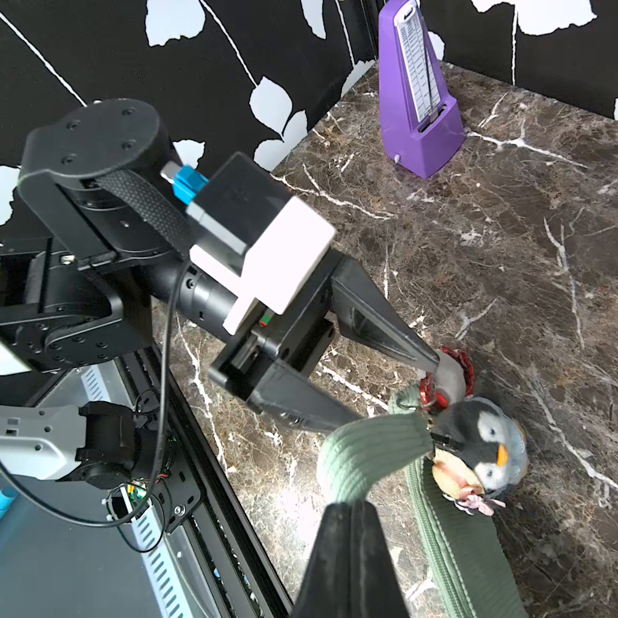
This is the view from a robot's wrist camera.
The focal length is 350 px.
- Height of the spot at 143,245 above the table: 33.0 cm
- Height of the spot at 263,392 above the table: 28.0 cm
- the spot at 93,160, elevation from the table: 36.6 cm
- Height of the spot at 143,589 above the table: 0.0 cm
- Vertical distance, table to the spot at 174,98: 17.2 cm
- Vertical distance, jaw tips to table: 33.2 cm
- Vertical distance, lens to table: 43.4 cm
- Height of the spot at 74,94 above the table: 25.4 cm
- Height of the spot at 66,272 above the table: 33.2 cm
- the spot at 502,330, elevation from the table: 0.0 cm
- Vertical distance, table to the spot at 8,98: 29.3 cm
